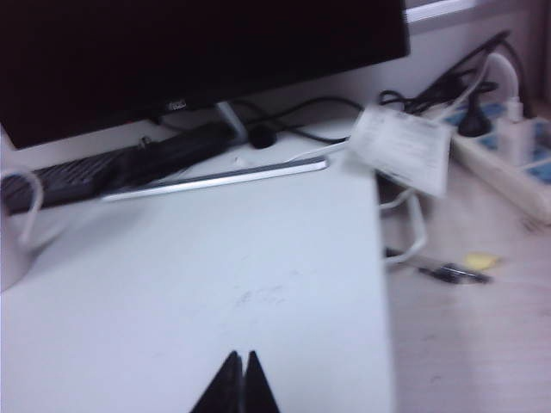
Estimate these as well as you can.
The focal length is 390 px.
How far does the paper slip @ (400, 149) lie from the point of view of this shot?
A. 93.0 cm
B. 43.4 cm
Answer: B
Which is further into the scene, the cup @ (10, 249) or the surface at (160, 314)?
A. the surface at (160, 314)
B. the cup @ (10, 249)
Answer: B
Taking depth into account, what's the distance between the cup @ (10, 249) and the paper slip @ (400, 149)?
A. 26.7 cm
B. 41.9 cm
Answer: B
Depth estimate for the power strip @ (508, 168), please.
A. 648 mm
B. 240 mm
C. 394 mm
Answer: C
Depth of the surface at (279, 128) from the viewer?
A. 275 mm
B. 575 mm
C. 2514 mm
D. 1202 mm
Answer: B
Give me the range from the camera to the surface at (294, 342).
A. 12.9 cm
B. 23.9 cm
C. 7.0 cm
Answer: B
